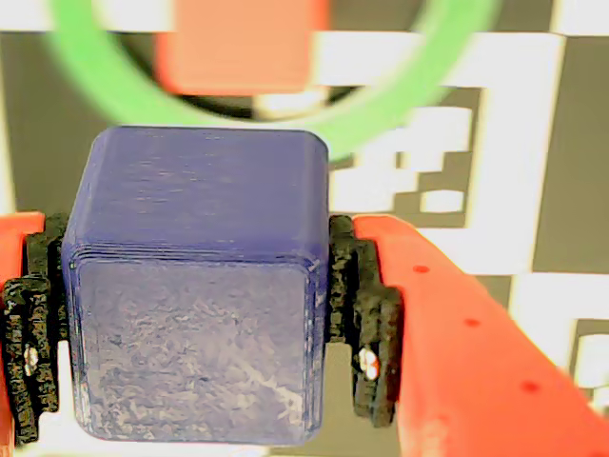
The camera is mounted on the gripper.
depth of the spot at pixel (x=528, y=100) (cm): 25.7
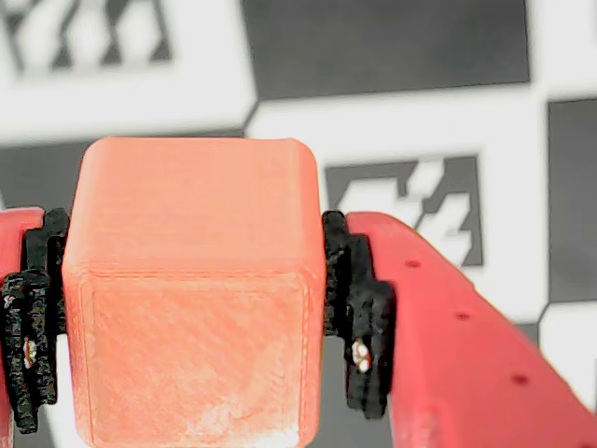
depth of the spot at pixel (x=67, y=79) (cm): 12.4
